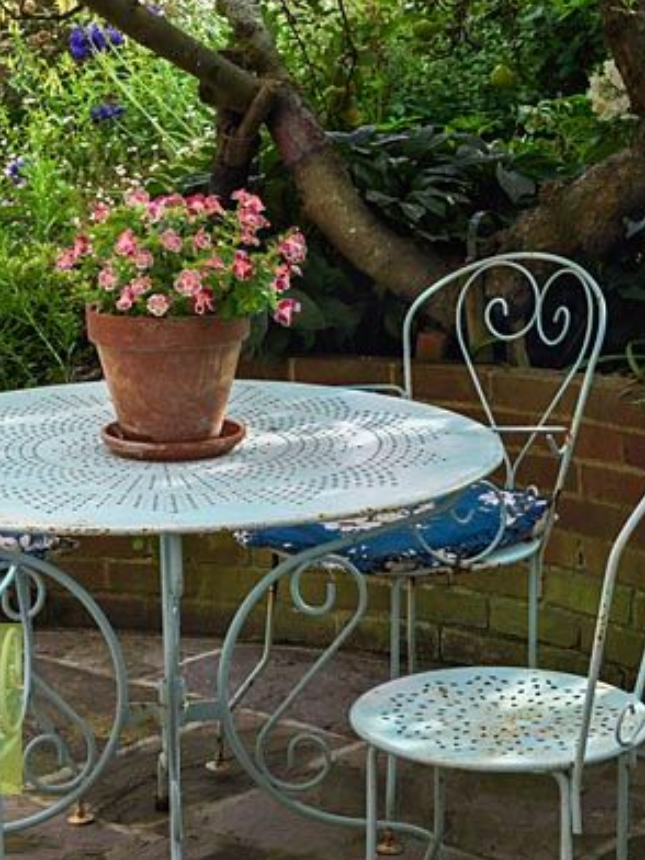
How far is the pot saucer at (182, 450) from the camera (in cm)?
278.1
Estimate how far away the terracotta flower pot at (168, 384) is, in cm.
274.6
